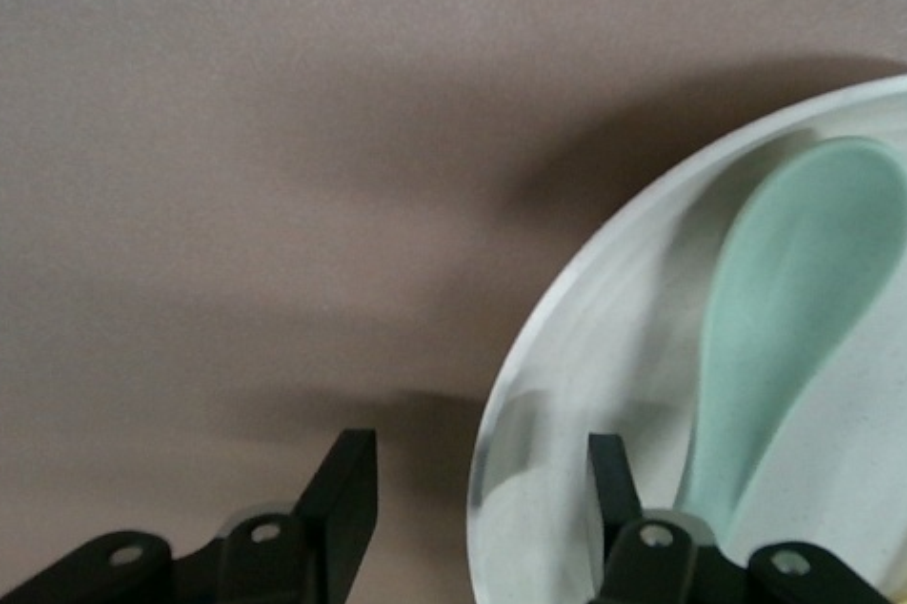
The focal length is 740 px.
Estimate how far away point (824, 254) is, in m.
0.154
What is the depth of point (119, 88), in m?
0.156
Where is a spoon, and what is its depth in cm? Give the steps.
Location: (814, 242)
Endpoints: (689, 443), (878, 142)
Span in the image = sqrt((878 - 689)^2 + (443 - 142)^2) = 355 px
True span: about 7.5 cm
Distance = focal length * true span / span in the image = 740 * 7.5 / 355 = 15.6 cm
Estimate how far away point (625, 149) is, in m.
0.164
